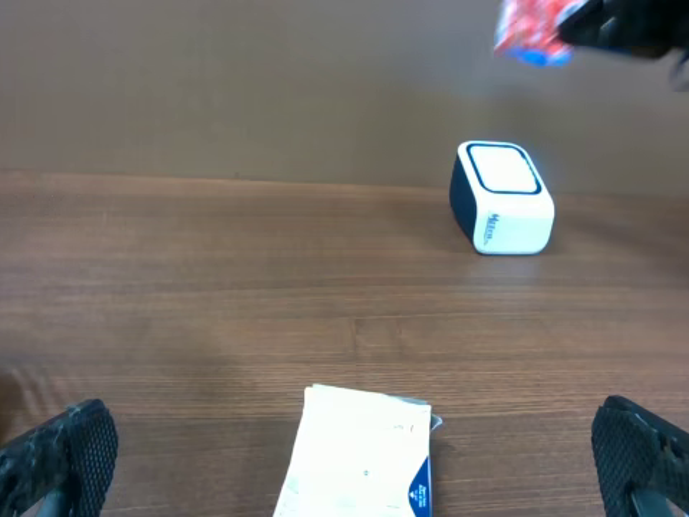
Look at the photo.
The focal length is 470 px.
Input: Report the depth value at the spot at pixel x=505, y=464.
(A) 11 in (B) 17 in
Output: A
Input: The spot at pixel x=434, y=454 — depth?
(A) 6 in (B) 11 in (C) 20 in
Output: B
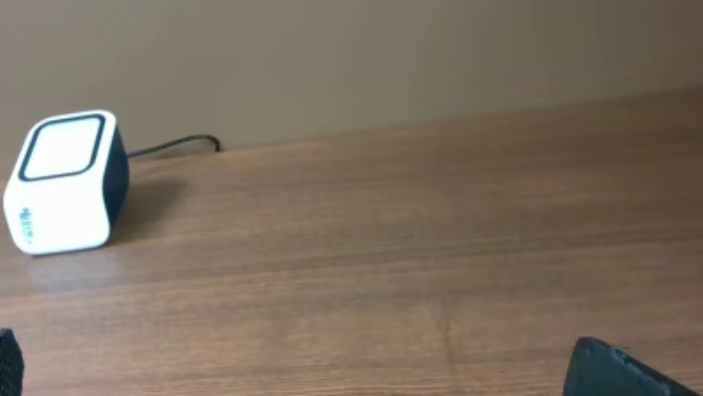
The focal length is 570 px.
Input: Report the depth value at the spot at pixel x=67, y=306.
(A) 27 in (B) 16 in (C) 43 in
Output: B
Input: The spot at pixel x=267, y=105 — depth?
(A) 167 in (B) 88 in (C) 24 in (D) 46 in
Output: C
